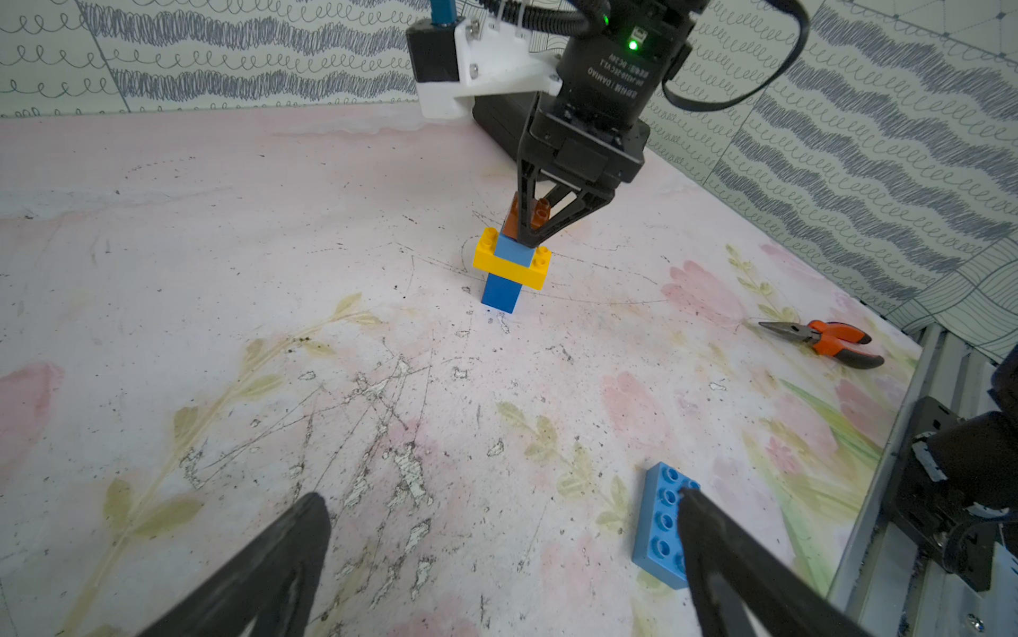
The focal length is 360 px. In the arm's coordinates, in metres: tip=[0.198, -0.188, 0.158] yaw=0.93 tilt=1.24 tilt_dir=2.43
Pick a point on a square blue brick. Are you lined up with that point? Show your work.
Square blue brick: pixel (659, 556)
Going straight down, the gripper lands at: (445, 596)
Gap right in the picture ≈ 0.127 m
Gap up in the picture ≈ 0.019 m
Picture right, in the arm's axes = (cos(yaw), sin(yaw)) = (cos(0.93), sin(0.93)) = (0.598, 0.802)
Picture up, in the arm's axes = (-sin(yaw), cos(yaw)) = (-0.802, 0.598)
Move = gap right · picture right + gap up · picture up = 0.127 · (0.598, 0.802) + 0.019 · (-0.802, 0.598) = (0.061, 0.113) m
Target = tip + move = (0.198, -0.188) + (0.061, 0.113) = (0.259, -0.075) m
Distance to move = √(0.061² + 0.113²) = 0.128 m
Lined up (within 0.02 m)? 0.128 ≥ 0.02, so no
